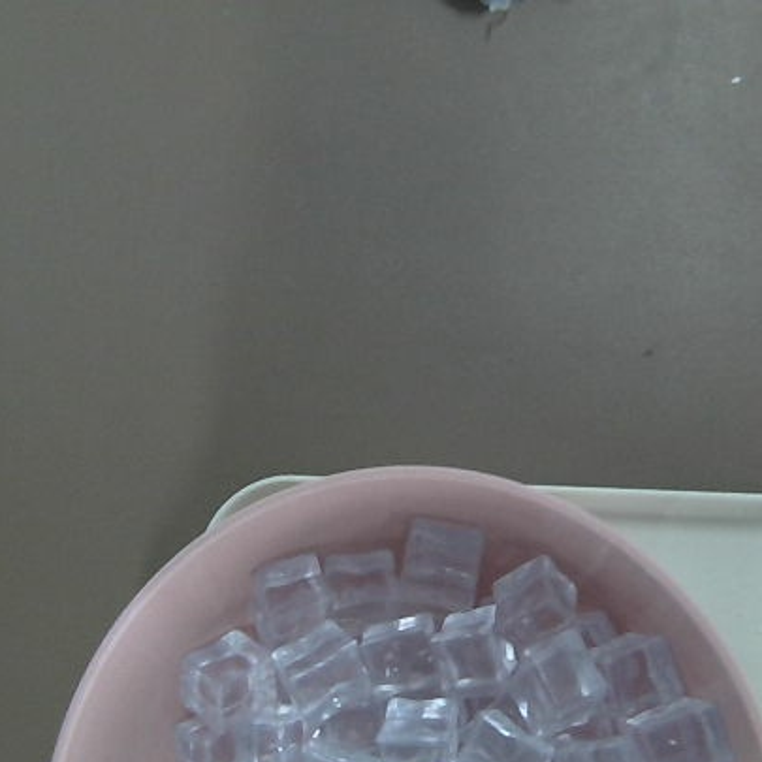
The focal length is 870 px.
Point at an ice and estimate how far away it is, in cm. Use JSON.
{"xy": [230, 672], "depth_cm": 28.4}
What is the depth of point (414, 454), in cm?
34.9
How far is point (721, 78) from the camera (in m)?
0.364
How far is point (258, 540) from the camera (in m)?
0.268
